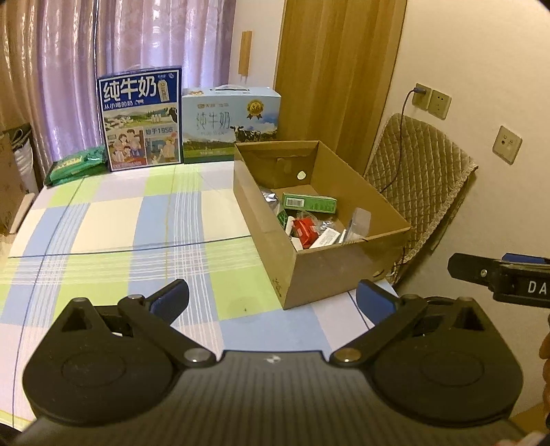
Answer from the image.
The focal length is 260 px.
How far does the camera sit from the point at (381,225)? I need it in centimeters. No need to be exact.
It's roughly 44 cm from the lens.
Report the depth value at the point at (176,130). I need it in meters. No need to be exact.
The point at (176,130) sits about 0.63 m away.
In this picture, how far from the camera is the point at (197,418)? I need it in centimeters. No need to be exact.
The depth is 4 cm.
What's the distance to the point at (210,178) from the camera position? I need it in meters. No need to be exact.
Its depth is about 0.66 m.
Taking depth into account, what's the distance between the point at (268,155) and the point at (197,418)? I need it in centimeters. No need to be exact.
Approximately 57 cm.
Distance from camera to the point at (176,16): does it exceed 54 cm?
Yep
